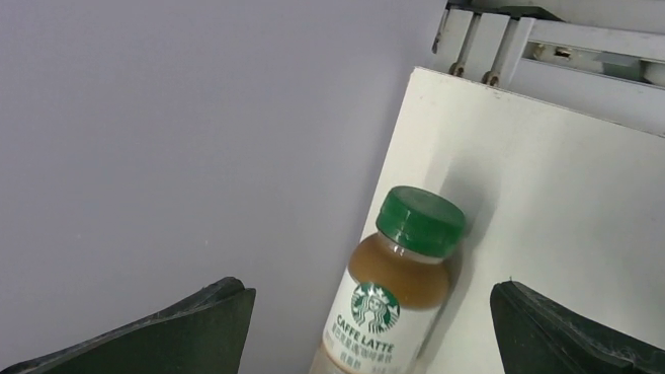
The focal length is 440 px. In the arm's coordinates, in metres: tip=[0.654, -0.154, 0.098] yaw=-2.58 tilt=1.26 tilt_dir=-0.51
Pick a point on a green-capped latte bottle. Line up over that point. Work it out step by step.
Green-capped latte bottle: at (389, 334)
Going straight down, the gripper lands at: (523, 286)
Offset right in the image ≈ -0.049 m
Offset up in the image ≈ -0.023 m
Image right, in the arm's axes = (cos(yaw), sin(yaw)) = (cos(-2.58), sin(-2.58)) = (-0.846, -0.533)
Image up, in the arm's axes = (-sin(yaw), cos(yaw)) = (0.533, -0.846)
Move = offset right * image right + offset up * image up = -0.049 * (-0.846, -0.533) + (-0.023) * (0.533, -0.846) = (0.029, 0.046) m
Target = tip + move = (0.654, -0.154) + (0.029, 0.046) = (0.683, -0.108) m
Distance to move = sqrt(0.029^2 + 0.046^2) = 0.054 m
Lined up before the move (within 0.02 m)? 0.054 >= 0.02, so no
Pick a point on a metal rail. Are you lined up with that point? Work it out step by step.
Metal rail: at (643, 50)
Going straight down, the gripper lands at: (523, 286)
Offset right in the image ≈ 0.049 m
Offset up in the image ≈ 0.093 m
Image right, in the arm's axes = (cos(yaw), sin(yaw)) = (cos(-2.58), sin(-2.58)) = (-0.846, -0.533)
Image up, in the arm's axes = (-sin(yaw), cos(yaw)) = (0.533, -0.846)
Move = offset right * image right + offset up * image up = 0.049 * (-0.846, -0.533) + 0.093 * (0.533, -0.846) = (0.008, -0.105) m
Target = tip + move = (0.654, -0.154) + (0.008, -0.105) = (0.662, -0.259) m
Distance to move = sqrt(0.008^2 + (-0.105)^2) = 0.105 m
Lined up (within 0.02 m)? 0.105 >= 0.02, so no
